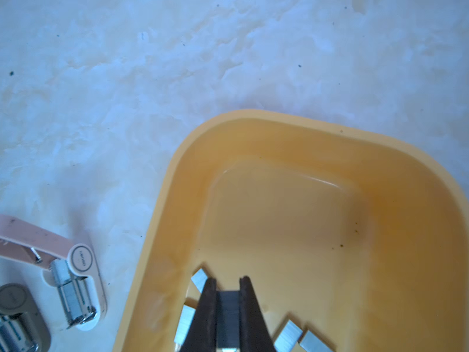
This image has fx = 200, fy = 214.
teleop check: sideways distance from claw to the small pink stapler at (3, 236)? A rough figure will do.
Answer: 14 cm to the left
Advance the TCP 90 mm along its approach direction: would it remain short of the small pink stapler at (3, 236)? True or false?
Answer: false
